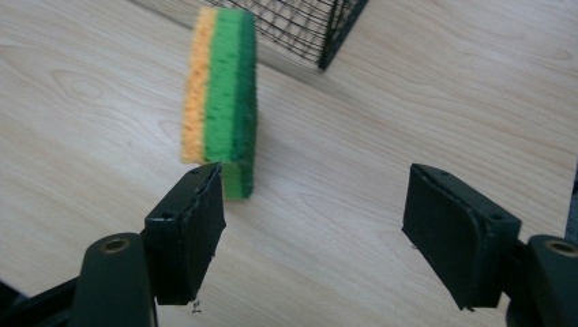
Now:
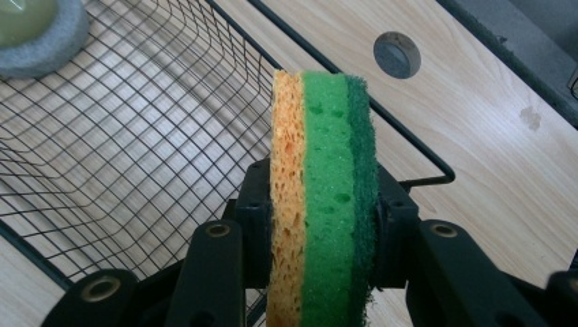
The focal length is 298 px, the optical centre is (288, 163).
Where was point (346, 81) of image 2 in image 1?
moved
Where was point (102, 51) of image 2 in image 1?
out of view
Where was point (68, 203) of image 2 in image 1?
[173, 0]
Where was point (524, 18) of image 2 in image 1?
out of view
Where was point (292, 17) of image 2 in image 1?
out of view
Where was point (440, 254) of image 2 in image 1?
on the gripper
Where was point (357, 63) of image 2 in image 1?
out of view
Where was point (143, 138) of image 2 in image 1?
out of view
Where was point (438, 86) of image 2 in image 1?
out of view
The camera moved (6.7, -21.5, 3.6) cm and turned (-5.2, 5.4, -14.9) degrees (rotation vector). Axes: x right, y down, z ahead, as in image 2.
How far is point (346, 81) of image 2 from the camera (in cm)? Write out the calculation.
Match in image 1: it moved, so can't triangulate
Estimated depth: about 8.5 cm
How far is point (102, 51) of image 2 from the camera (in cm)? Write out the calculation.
Match in image 1: out of view, so can't triangulate
Estimated depth: about 22.1 cm
